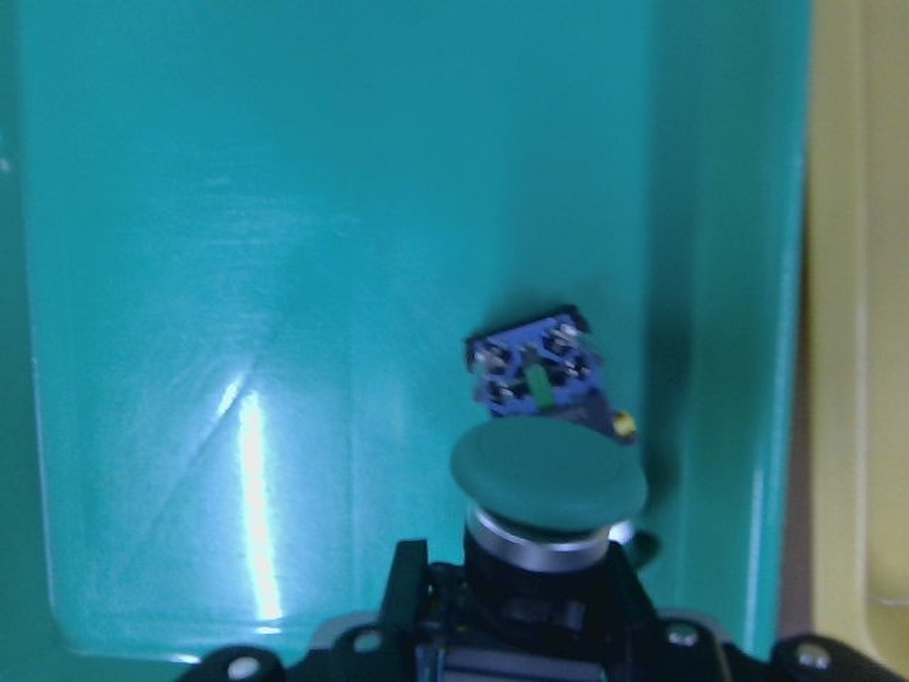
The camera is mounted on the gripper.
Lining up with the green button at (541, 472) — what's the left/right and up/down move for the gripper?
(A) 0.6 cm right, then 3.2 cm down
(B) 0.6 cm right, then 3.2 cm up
(B) 0.6 cm right, then 3.2 cm up
